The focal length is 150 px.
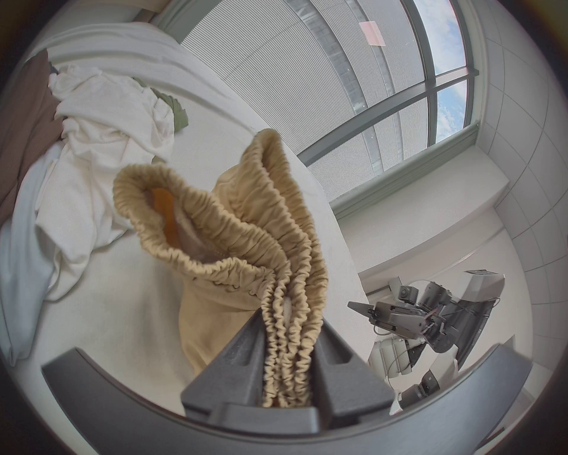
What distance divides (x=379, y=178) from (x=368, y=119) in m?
0.73

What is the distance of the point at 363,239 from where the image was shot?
6.171ft

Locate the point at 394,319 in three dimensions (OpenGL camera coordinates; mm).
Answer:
(155, -127, -163)

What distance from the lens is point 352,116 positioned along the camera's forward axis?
1126 millimetres

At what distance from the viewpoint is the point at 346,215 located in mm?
1992

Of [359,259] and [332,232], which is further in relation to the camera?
[359,259]

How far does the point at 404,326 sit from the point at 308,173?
1.29 metres

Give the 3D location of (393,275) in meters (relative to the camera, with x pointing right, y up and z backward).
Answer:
(1.688, -0.723, -1.956)

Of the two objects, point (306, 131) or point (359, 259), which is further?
point (359, 259)

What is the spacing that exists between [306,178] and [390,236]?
1.44m

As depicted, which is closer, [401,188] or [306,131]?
[306,131]

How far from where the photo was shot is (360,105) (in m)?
1.04

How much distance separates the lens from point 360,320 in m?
0.59

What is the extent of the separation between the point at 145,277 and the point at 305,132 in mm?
1451

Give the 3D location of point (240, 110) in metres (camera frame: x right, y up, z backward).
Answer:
(-0.190, 0.525, -0.572)

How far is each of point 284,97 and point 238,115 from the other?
2.223ft

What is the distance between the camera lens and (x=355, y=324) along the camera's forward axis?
1.702 ft

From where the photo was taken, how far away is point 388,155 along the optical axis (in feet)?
4.54

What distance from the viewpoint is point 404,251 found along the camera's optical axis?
1572mm

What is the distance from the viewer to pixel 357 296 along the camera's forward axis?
0.73 metres

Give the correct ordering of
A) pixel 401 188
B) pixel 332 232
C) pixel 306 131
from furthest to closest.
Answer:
pixel 401 188 → pixel 306 131 → pixel 332 232

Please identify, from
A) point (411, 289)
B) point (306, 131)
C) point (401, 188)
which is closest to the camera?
point (411, 289)

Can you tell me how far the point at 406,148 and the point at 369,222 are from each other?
1.03 m
